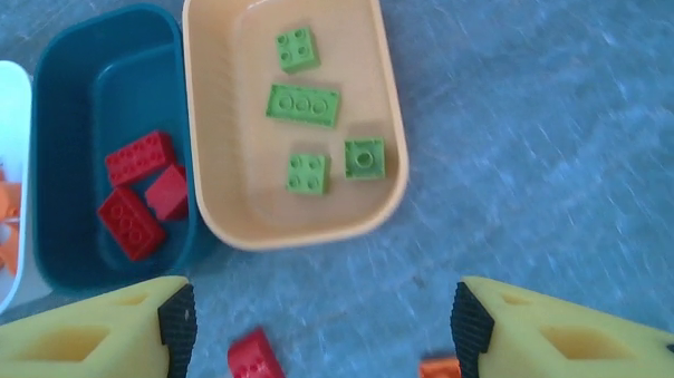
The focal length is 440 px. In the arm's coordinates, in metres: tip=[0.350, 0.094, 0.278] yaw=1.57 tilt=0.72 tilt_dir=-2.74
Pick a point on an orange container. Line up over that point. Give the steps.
Orange container: pixel (211, 25)
Where the gripper would land: (432, 240)
Offset right in the picture ~ -0.182 m
Offset up in the picture ~ 0.189 m
Picture right, in the arm's axes = (cos(yaw), sin(yaw)) = (cos(1.57), sin(1.57)) = (0.001, 1.000)
Picture up, in the arm's axes = (-sin(yaw), cos(yaw)) = (-1.000, 0.001)
Move = offset right * picture right + offset up * picture up = -0.182 * (0.001, 1.000) + 0.189 * (-1.000, 0.001) = (-0.189, -0.182) m
Goal = tip + move = (0.350, 0.094) + (-0.189, -0.182) = (0.161, -0.088) m
Length of the move = sqrt((-0.189)**2 + (-0.182)**2) = 0.262 m
Lined up to begin with (within 0.02 m)? 0.262 >= 0.02, so no
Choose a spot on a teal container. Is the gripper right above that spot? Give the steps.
Teal container: pixel (66, 80)
Where the gripper would land: (432, 240)
Offset right in the picture ~ -0.344 m
Offset up in the picture ~ 0.152 m
Picture right, in the arm's axes = (cos(yaw), sin(yaw)) = (cos(1.57), sin(1.57)) = (0.001, 1.000)
Picture up, in the arm's axes = (-sin(yaw), cos(yaw)) = (-1.000, 0.001)
Move = offset right * picture right + offset up * picture up = -0.344 * (0.001, 1.000) + 0.152 * (-1.000, 0.001) = (-0.152, -0.344) m
Goal = tip + move = (0.350, 0.094) + (-0.152, -0.344) = (0.198, -0.250) m
Length of the move = sqrt((-0.152)**2 + (-0.344)**2) = 0.376 m
Lined up (within 0.02 m)? 0.376 >= 0.02, so no
